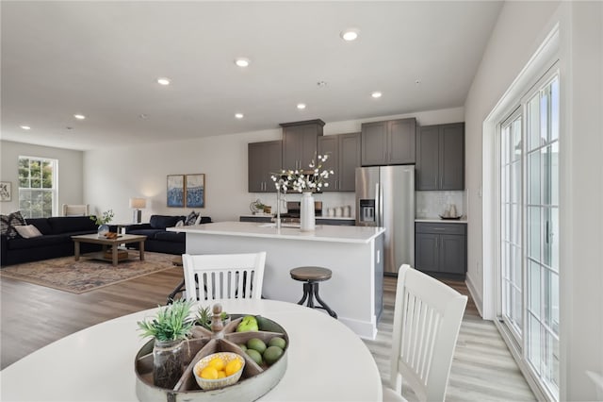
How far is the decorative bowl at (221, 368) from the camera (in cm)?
75.6
